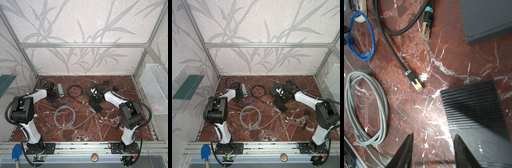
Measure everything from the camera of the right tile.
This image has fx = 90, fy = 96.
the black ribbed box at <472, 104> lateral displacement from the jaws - Right 2 inches
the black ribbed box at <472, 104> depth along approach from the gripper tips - 1 inch
